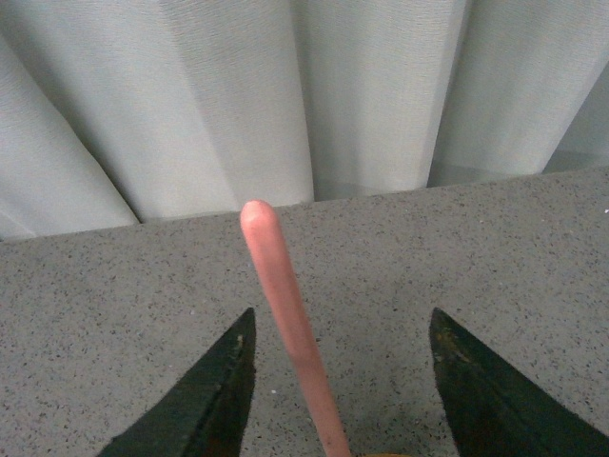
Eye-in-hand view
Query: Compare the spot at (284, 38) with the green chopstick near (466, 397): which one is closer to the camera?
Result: Not in this picture
Query: How much distance separates the camera from the salmon-pink chopstick near (284, 324)?
Result: About 3.2 inches
Query: Depth reading at the spot at (378, 275)?
Result: About 11.6 inches
Query: what depth is the spot at (350, 121) at
Result: About 11.9 inches
